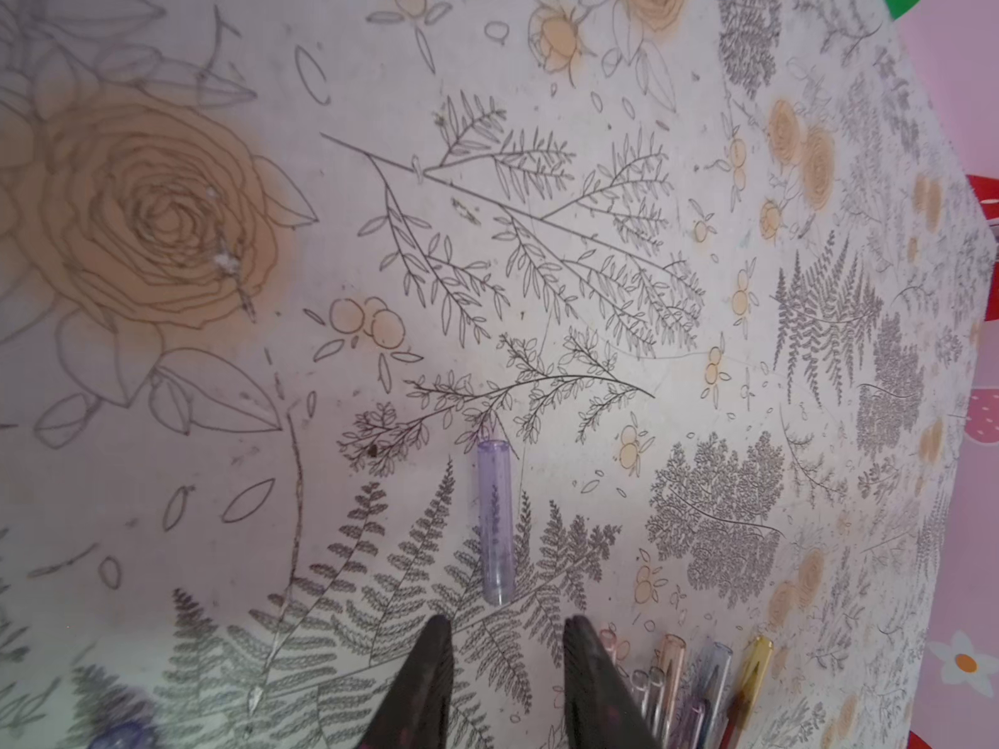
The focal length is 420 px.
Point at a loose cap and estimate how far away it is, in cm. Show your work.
Location: (495, 520)
Edge pixels: (492, 438), (499, 606)
Size in the image = √((499 - 492)² + (606 - 438)²) = 168 px
Real size ≈ 5.3 cm
Depth = focal length · real size / size in the image = 420 · 5.3 / 168 = 13.2 cm
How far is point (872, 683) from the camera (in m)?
0.383
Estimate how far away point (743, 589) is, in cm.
23.1
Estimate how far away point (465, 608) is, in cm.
13.2
